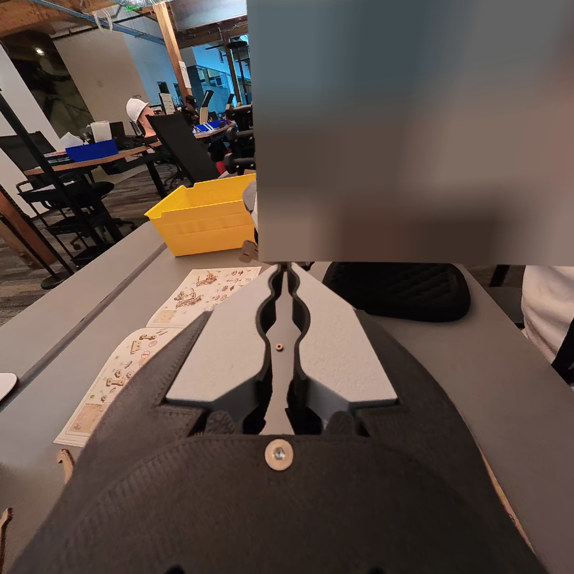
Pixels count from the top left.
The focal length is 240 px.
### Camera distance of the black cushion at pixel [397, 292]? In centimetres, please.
Around 30.8 cm.

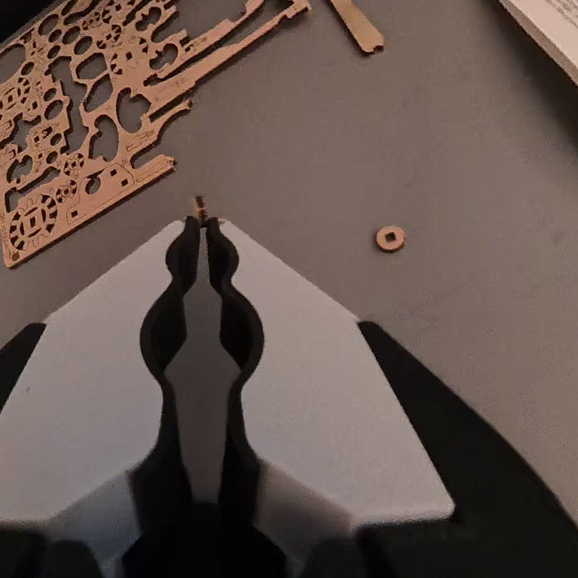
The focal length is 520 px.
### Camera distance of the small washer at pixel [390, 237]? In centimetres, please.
Around 18.5 cm.

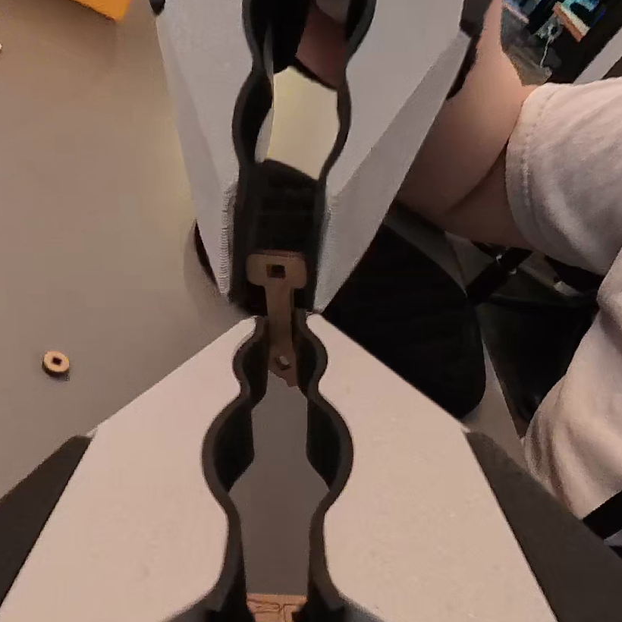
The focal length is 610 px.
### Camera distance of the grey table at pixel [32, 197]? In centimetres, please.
Around 26.0 cm.

